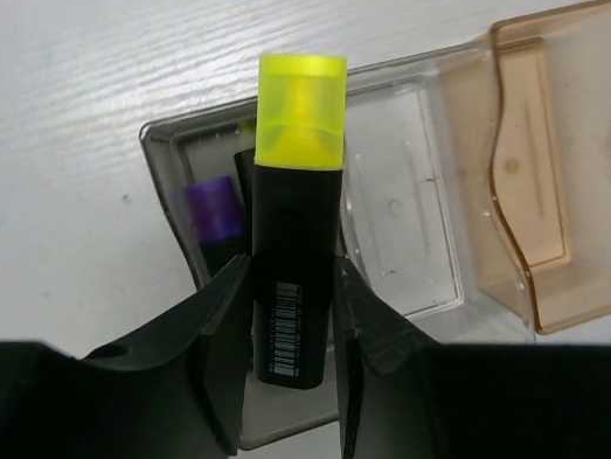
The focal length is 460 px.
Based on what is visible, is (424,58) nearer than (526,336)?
Yes

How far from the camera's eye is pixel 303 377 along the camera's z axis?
0.151 m

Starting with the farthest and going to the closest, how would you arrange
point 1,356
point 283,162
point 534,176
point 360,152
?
point 534,176 > point 360,152 > point 283,162 > point 1,356

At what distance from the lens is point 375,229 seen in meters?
0.280

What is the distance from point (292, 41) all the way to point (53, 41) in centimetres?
12.5

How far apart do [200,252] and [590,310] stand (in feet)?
0.708

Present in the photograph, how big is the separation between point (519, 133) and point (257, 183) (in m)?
0.216

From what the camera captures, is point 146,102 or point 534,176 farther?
point 534,176

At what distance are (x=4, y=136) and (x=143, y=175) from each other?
73 millimetres

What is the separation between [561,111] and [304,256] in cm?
23.4

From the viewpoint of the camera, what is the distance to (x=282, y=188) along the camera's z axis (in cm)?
13.4

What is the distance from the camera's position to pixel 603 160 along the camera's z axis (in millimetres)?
259

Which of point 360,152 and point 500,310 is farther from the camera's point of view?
point 500,310

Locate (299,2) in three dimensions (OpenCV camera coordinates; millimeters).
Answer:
(-3, -126, 250)

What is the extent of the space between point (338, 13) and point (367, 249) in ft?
0.454

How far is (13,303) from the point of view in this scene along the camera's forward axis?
254 mm

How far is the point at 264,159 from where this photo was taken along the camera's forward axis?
13.3 cm

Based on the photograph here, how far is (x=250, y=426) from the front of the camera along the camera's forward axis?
0.231m

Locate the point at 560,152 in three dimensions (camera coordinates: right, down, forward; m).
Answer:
(0.165, -0.050, 0.291)

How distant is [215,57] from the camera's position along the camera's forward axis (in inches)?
9.78

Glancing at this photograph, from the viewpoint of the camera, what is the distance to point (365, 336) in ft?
0.271

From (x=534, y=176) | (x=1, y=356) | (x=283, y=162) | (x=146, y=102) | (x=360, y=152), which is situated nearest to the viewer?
(x=1, y=356)

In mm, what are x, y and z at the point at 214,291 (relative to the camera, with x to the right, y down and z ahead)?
(-22, 15, 109)
